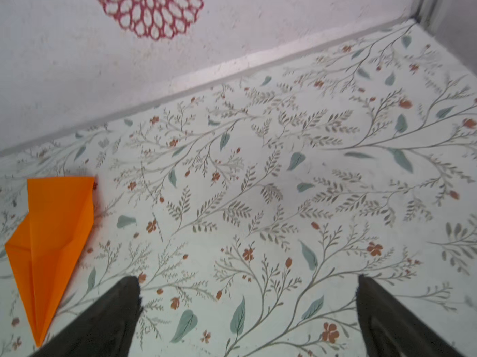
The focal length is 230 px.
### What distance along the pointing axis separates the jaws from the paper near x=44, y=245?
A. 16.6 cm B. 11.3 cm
A

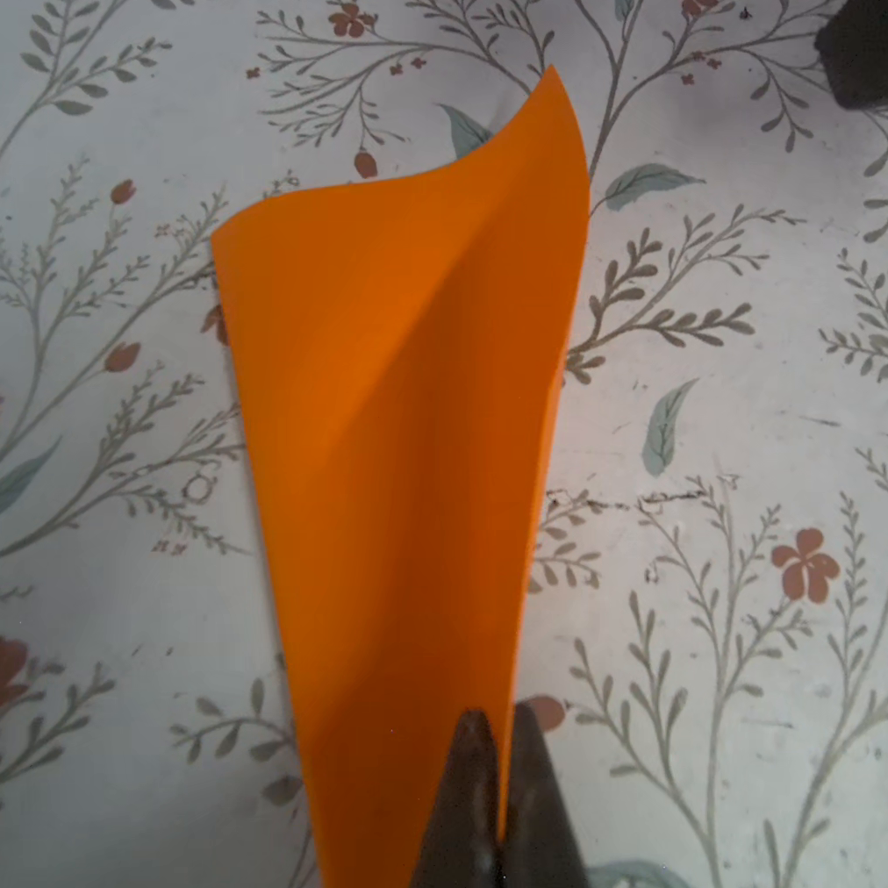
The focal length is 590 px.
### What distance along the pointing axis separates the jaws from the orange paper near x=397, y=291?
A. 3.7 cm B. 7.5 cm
B

